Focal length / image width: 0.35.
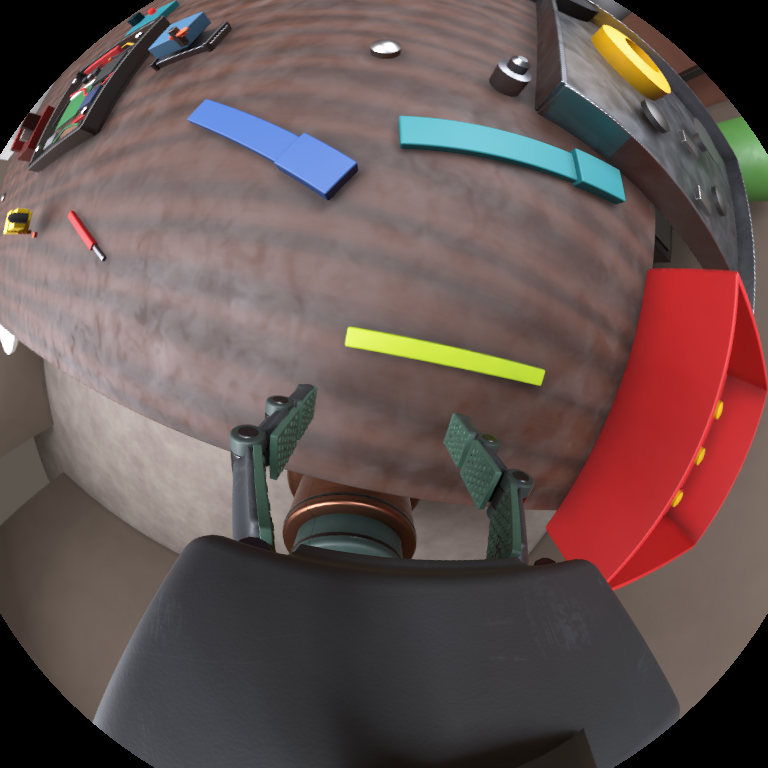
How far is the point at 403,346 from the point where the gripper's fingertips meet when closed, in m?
0.070

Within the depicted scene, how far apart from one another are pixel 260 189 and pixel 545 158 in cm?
26.0

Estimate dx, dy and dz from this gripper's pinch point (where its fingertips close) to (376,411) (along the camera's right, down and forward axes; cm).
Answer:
(-0.6, -0.3, 6.3)

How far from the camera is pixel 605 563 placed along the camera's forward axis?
0.558 feet

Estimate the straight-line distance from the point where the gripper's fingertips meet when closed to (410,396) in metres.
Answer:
0.066

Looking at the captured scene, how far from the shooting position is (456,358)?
0.211 meters

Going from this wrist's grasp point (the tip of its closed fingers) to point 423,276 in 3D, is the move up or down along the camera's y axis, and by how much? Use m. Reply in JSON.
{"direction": "up", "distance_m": 0.111}

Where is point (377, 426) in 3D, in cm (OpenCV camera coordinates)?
(-0.6, 3.7, 23.5)

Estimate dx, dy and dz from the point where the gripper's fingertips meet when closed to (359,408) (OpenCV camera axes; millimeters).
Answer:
(-21, -6, 62)

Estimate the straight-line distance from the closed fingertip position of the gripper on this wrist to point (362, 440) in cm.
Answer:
7.7

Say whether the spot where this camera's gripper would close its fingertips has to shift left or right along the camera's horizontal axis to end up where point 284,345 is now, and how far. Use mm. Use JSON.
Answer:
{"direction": "left", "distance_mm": 83}

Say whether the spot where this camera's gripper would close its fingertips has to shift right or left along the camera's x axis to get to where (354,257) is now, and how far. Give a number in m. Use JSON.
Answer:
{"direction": "left", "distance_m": 0.023}

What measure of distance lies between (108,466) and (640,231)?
2.556 metres

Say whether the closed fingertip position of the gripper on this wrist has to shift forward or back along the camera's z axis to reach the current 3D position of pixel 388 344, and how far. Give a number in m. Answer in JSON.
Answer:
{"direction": "forward", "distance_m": 0.039}

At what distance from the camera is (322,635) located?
0.025 meters

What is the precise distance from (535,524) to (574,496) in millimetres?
1383

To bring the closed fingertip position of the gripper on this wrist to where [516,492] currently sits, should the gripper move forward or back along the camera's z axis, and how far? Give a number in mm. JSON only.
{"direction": "back", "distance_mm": 69}

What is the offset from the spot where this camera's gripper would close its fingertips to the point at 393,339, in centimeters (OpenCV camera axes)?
(0.8, -6.1, 3.8)

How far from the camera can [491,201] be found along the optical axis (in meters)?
0.180

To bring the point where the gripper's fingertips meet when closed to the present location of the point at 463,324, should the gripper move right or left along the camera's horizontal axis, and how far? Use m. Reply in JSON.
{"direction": "right", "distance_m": 0.066}
